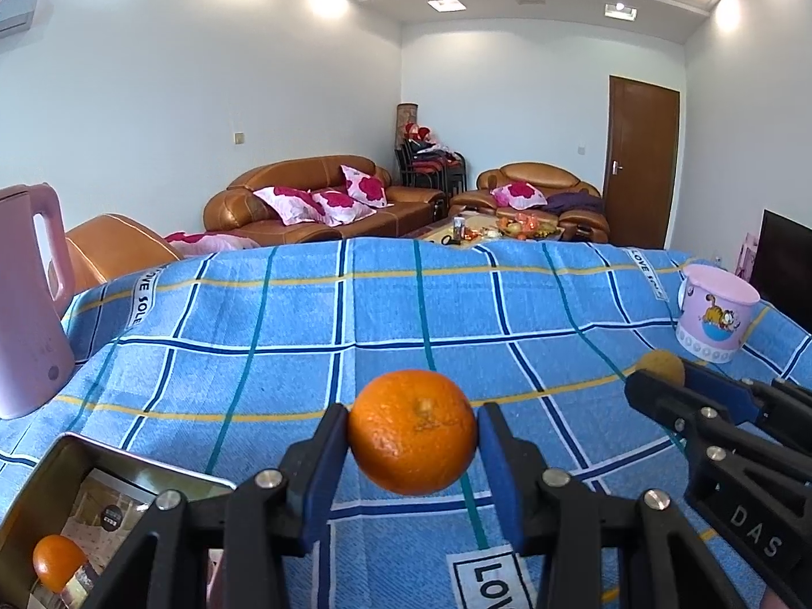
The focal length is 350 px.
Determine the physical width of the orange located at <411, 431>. 0.041 m
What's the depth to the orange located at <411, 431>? 0.103 m
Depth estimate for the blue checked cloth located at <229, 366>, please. 0.266 m
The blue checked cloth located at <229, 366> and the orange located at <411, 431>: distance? 0.224 m
